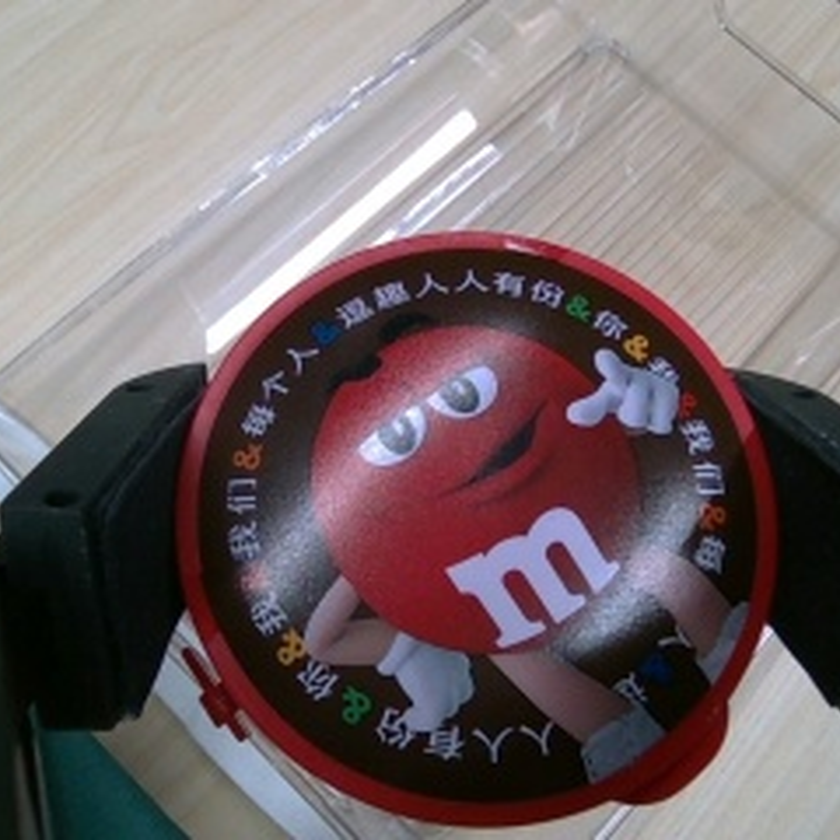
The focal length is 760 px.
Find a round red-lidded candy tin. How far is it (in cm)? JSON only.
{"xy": [477, 491], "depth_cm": 7.0}
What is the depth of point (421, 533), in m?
0.069
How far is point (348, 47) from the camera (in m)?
0.289
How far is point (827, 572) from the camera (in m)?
0.076
